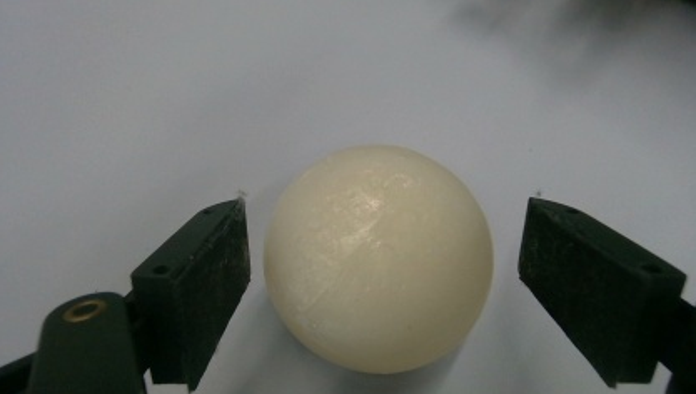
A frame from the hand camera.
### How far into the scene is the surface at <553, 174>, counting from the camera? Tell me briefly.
The surface at <553, 174> sits 15.1 cm from the camera.

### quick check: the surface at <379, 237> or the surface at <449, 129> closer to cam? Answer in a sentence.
Of the surface at <379, 237> and the surface at <449, 129>, the shallower in depth is the surface at <379, 237>.

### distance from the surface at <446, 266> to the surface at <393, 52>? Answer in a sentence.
Going straight from the surface at <446, 266> to the surface at <393, 52> covers 12.2 cm.

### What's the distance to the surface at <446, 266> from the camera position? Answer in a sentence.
Seen from the camera, the surface at <446, 266> lies at a depth of 9.5 cm.

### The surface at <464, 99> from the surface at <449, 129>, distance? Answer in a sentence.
Between the surface at <464, 99> and the surface at <449, 129>, the distance is 1.9 cm.

